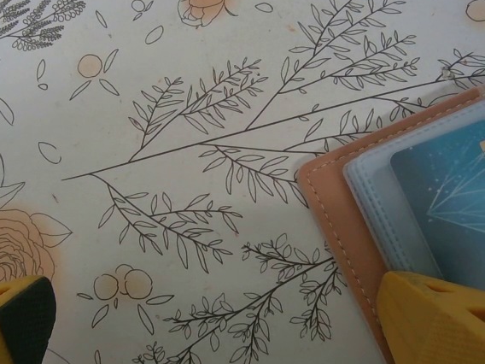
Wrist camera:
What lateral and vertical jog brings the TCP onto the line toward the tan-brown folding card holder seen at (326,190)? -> Right: 3.5 centimetres; up: 2.0 centimetres.
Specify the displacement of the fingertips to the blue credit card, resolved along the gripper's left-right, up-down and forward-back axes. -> Right: 6.2 centimetres; up: 3.1 centimetres; forward: 1.4 centimetres.
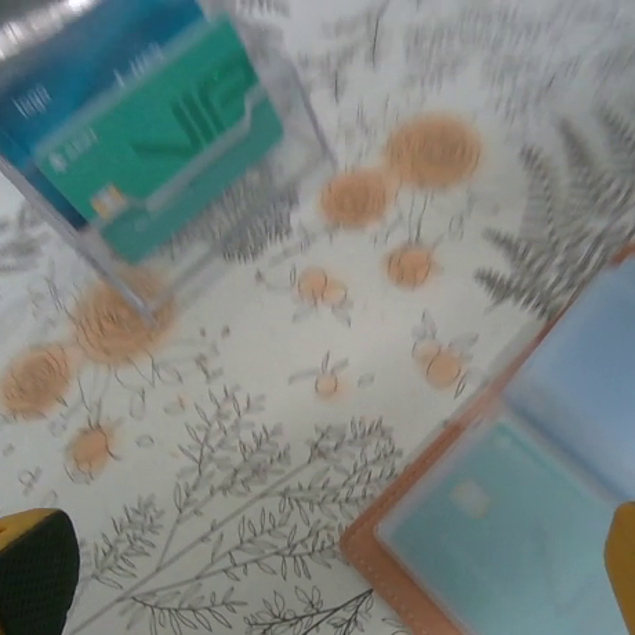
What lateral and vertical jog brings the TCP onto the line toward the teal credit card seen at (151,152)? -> Left: 7.0 centimetres; up: 4.6 centimetres.
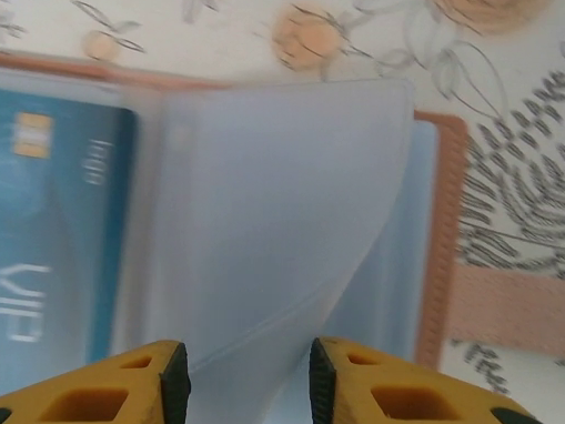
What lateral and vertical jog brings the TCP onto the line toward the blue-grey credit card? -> Left: 6.3 centimetres; up: 1.1 centimetres.
